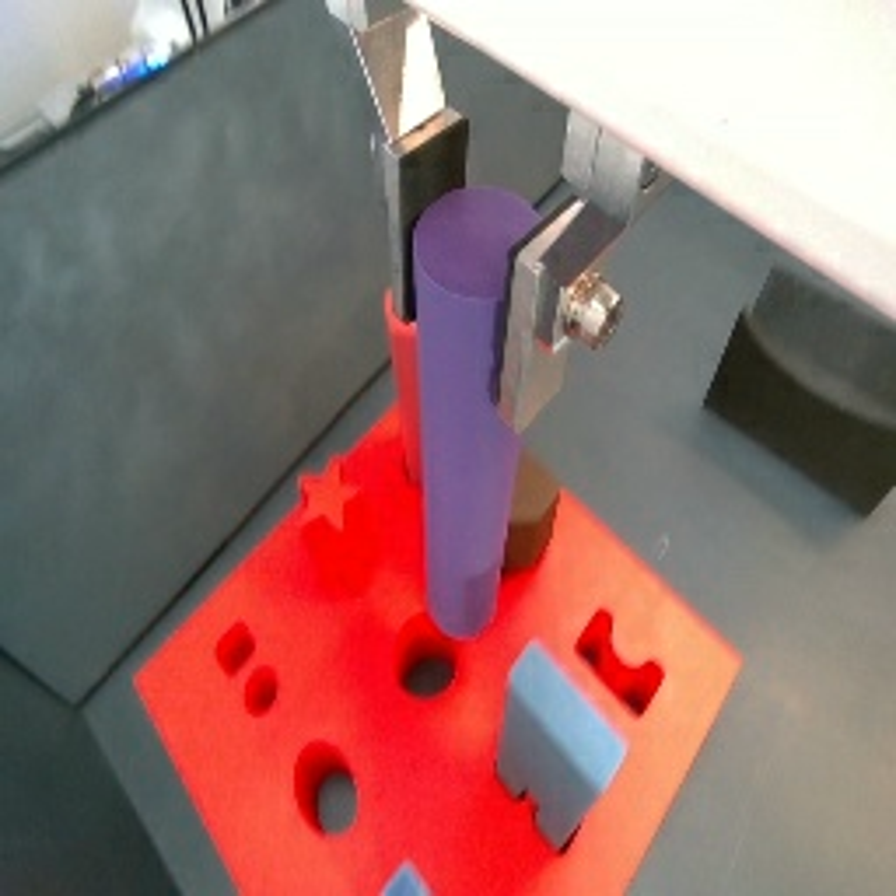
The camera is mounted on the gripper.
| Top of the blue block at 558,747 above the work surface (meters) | 0.150 |
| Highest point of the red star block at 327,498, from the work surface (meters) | 0.101 |
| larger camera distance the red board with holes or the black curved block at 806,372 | black curved block |
